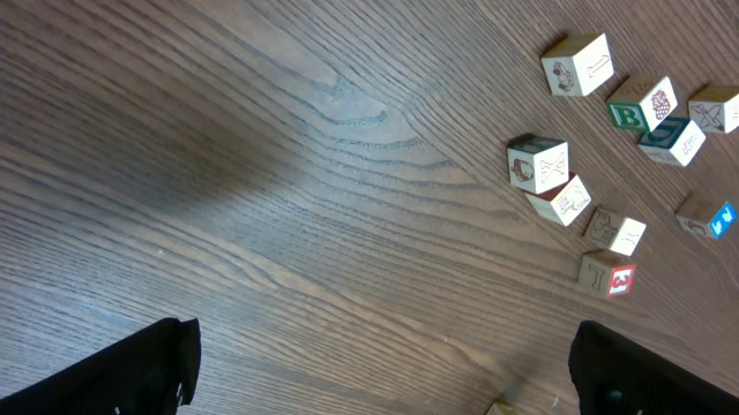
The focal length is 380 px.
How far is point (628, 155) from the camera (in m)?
0.33
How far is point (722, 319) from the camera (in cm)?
48.9
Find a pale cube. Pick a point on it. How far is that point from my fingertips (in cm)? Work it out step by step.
Where the fingertips would meet: pixel (367, 341), depth: about 9.5 cm
Pale cube: pixel (642, 103), depth: about 27.5 cm
Forward = object depth - fingertip depth = 27.5 - 9.5 = 18.0 cm
Right of the fingertips: about 20.2 cm
Down from the fingertips: about -11.2 cm
Total distance = sqrt(forward^2 + right^2 + down^2) = sqrt(18.0^2 + 20.2^2 + (-11.2)^2) = 29.3 cm
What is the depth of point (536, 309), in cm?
35.1
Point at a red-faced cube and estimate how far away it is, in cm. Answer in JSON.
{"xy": [606, 269], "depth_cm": 32.9}
